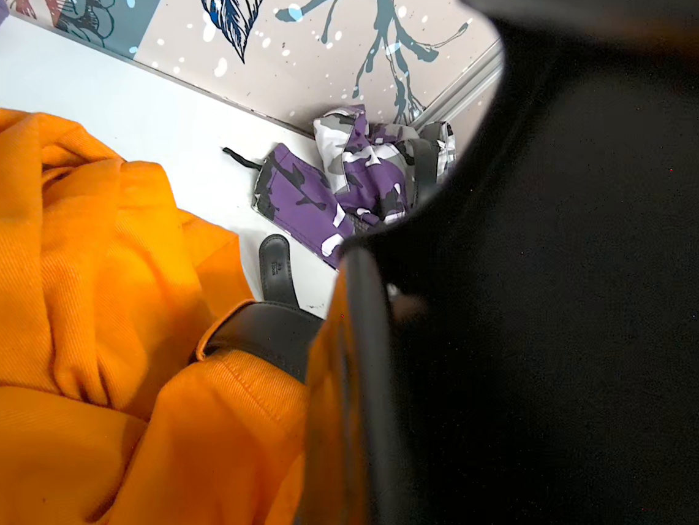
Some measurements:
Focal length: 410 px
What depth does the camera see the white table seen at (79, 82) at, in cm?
40.8 centimeters.
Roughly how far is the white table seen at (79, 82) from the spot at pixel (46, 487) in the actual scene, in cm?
37.2 centimeters.
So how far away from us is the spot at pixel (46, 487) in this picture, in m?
0.192 meters.
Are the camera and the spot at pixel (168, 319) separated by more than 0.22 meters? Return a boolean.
True
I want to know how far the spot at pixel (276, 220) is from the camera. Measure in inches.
20.7 inches.
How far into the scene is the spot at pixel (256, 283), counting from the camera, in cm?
45.2 centimeters.
